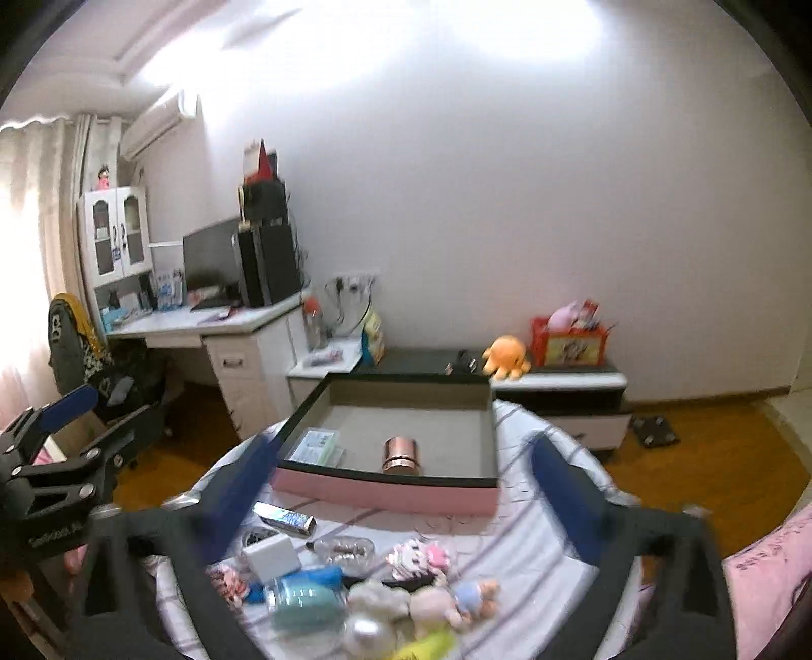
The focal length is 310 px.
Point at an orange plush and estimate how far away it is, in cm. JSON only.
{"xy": [506, 354], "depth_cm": 116.6}
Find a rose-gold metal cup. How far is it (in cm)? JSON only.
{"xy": [401, 459], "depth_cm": 33.6}
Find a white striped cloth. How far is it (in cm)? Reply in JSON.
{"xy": [520, 549], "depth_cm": 24.2}
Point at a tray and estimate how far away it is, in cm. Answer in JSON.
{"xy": [446, 413], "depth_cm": 47.9}
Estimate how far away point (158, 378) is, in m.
1.494
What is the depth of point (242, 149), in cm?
133.5
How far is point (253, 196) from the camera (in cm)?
114.6
